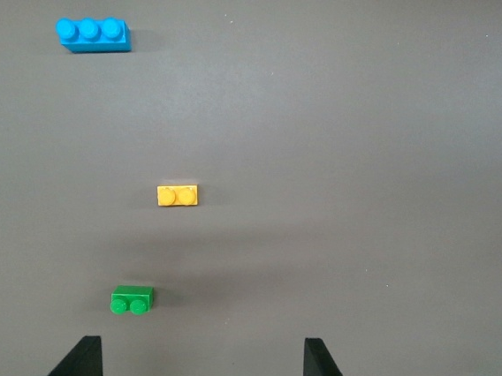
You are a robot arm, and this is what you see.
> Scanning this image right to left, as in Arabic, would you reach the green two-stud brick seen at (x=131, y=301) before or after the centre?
after
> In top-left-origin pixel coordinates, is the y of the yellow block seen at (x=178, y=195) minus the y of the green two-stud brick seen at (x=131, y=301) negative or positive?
negative
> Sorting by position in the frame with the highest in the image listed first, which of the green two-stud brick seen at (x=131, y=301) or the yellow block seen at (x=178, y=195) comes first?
the yellow block
